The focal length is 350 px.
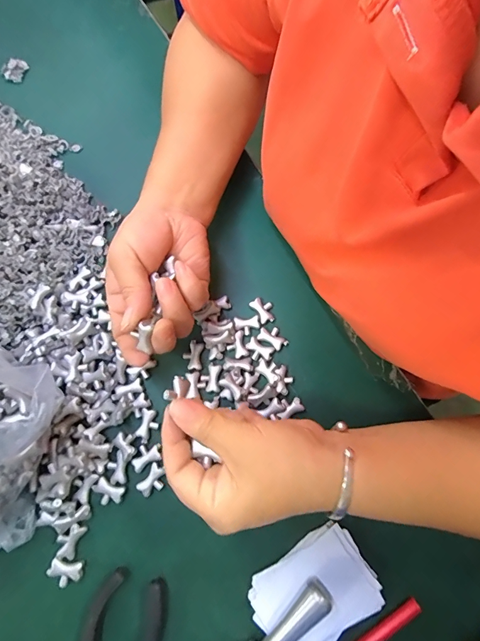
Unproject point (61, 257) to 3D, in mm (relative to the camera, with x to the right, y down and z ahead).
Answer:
(-162, -59, 335)

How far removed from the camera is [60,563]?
0.278 metres

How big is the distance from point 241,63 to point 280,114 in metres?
0.104

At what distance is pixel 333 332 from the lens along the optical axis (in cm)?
31.3

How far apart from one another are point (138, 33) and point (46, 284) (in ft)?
1.035

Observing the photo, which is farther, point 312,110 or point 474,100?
point 312,110

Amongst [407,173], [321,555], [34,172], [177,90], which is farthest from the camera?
[34,172]

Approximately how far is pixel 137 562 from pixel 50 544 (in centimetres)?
6.6

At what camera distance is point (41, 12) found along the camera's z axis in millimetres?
410

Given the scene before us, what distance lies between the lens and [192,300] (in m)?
0.260

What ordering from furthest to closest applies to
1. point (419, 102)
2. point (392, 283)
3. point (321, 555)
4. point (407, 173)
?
point (321, 555) > point (392, 283) > point (407, 173) > point (419, 102)

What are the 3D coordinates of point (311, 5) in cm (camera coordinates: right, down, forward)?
(3.4, -15.1, 16.3)

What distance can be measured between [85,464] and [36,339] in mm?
110

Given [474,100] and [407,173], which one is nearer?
[474,100]

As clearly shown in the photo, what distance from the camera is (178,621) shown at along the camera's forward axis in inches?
10.52

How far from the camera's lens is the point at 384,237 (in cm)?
18.8

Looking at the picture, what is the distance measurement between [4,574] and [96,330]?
0.190 metres

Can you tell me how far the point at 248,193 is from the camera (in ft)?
1.142

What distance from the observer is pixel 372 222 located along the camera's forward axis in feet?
0.628

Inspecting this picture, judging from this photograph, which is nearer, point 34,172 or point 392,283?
point 392,283

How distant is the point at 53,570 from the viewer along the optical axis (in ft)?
0.912

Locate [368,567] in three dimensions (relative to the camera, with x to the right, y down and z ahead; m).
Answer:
(0.097, 0.184, 0.265)

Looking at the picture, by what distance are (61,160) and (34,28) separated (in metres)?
0.178
